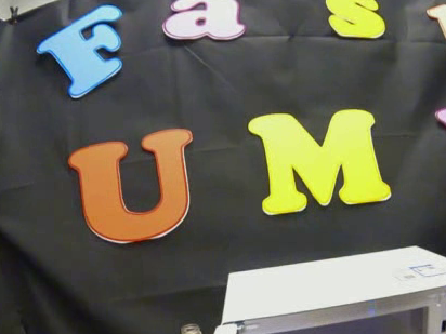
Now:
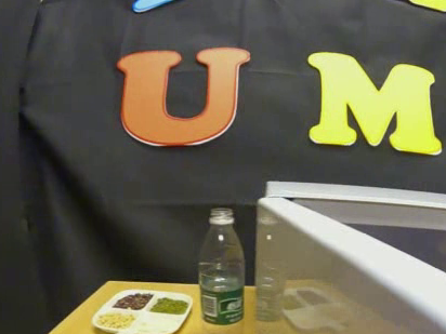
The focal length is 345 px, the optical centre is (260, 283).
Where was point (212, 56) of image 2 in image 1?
[156, 142]
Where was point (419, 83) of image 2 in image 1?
[360, 128]
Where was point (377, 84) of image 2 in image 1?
[318, 139]
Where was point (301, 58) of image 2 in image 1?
[241, 127]
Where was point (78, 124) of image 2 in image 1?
[46, 230]
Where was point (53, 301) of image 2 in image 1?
out of view
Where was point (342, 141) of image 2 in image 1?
[294, 207]
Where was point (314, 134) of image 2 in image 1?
[267, 206]
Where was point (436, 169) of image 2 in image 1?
[389, 214]
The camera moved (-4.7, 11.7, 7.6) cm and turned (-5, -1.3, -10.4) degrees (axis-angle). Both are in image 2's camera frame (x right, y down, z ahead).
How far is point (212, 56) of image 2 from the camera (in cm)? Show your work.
Match in image 1: (156, 142)
Lens distortion: too large to triangulate
Depth ≈ 66.0 cm
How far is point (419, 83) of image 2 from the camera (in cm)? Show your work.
Match in image 1: (360, 128)
Lens distortion: too large to triangulate
Depth ≈ 71.1 cm
